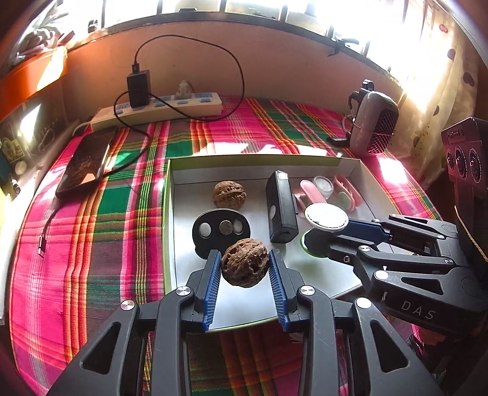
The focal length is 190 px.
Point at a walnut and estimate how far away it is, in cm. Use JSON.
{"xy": [245, 263], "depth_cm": 10.4}
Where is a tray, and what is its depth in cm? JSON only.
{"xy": [351, 166], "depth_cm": 22.6}
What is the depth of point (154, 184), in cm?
18.8
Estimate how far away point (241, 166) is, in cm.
18.9
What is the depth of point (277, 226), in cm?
14.9
